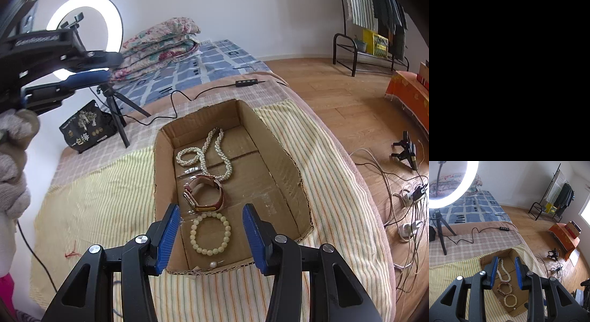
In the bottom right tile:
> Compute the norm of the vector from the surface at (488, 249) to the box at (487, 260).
8.3 cm
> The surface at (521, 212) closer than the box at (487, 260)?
no
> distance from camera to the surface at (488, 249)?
37.8 cm
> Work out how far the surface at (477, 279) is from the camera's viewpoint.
6.5 cm
